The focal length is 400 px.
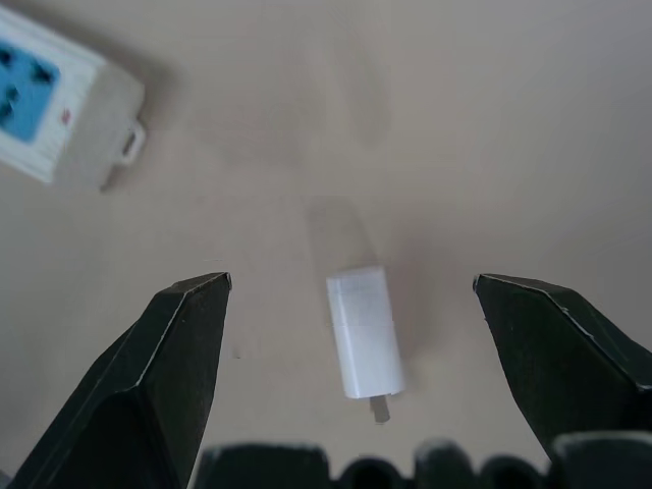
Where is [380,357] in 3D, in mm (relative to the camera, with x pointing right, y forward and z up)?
(24, 162, -45)

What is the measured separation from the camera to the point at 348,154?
18.1cm

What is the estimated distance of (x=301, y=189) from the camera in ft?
0.61

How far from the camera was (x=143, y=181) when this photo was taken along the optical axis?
19.0 centimetres

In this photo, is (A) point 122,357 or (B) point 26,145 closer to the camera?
(A) point 122,357

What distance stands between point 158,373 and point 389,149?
0.14 metres

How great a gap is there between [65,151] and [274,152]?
87 mm

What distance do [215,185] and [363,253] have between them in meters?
0.07

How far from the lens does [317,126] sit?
0.18 m

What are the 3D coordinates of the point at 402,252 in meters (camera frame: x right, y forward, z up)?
(0.037, 0.180, -0.004)

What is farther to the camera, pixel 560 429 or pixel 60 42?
pixel 60 42

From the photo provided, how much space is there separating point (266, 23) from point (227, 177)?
0.07m

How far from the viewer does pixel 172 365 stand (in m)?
0.07

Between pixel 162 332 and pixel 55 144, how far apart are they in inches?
5.41

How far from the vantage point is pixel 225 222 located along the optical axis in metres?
0.19

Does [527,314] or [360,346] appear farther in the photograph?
[360,346]

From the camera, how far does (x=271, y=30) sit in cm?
18.1

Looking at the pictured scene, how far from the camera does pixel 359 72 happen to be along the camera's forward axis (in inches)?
7.04

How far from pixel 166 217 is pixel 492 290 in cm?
15.0

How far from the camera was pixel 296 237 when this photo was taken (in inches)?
7.34

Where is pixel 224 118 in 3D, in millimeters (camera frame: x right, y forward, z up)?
(-44, 185, 58)
